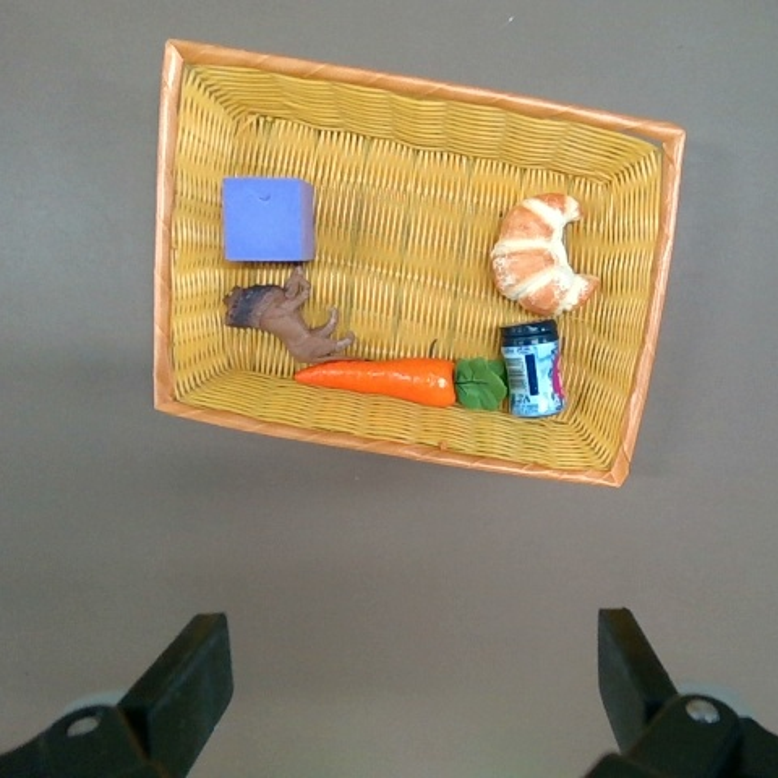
Compute the distance along the gripper's forward axis from the finger tips to the basket at <415, 162>. Round it. Say it as you would aloud. -> Thirty-nine centimetres
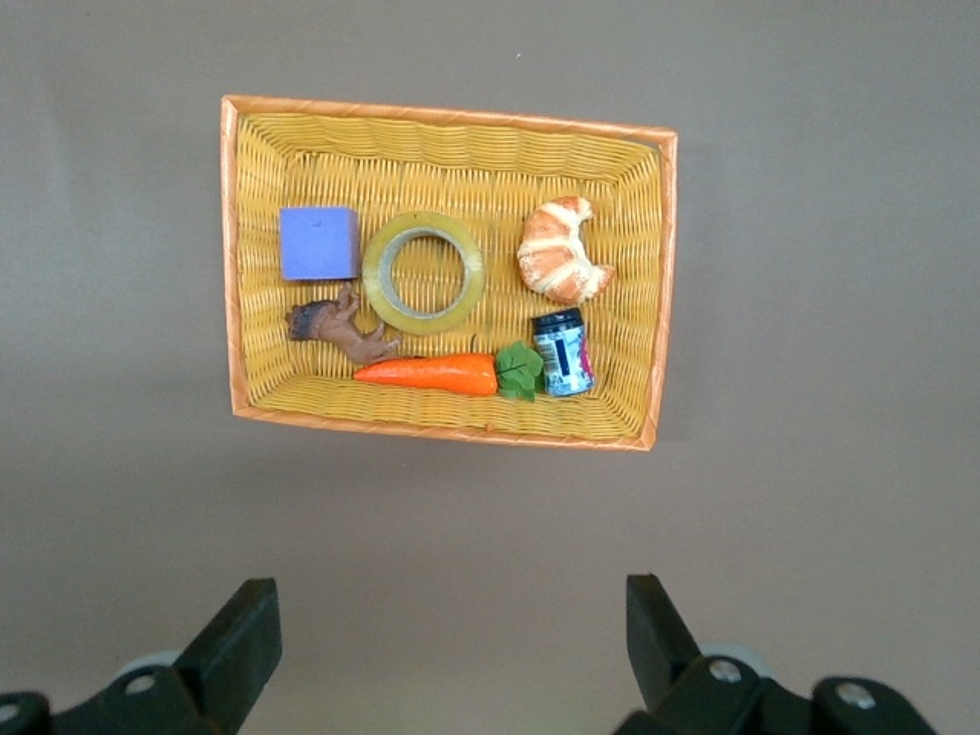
Compute the distance along the gripper's forward axis from the finger tips to the tape at <409, 225>. Round it. Say it as you would aloud. -> Thirty-nine centimetres
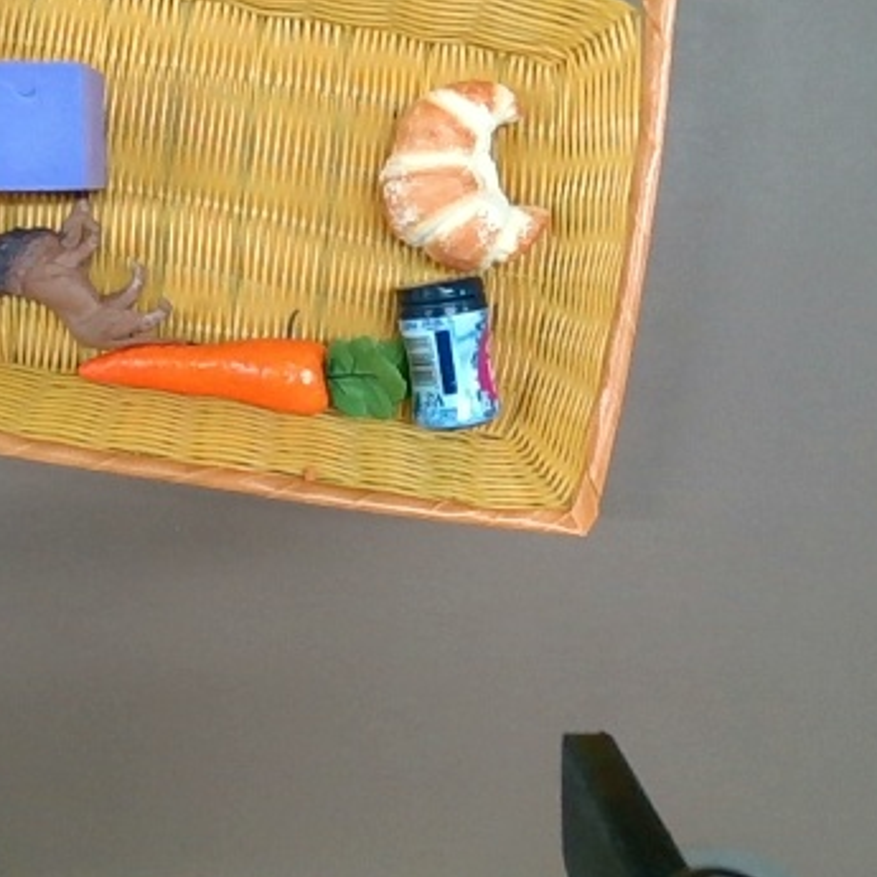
Compute the distance along the gripper's forward axis from the finger tips to the yellow basket at <260, 39>. Round it. Say it as you would aloud. -> Thirty-nine centimetres
